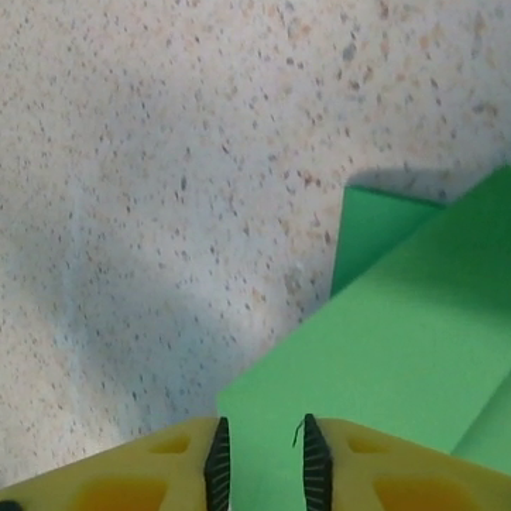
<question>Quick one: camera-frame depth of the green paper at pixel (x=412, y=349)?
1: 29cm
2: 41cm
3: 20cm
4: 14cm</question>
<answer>4</answer>
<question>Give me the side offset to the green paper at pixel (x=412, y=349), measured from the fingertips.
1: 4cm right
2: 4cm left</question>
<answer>1</answer>
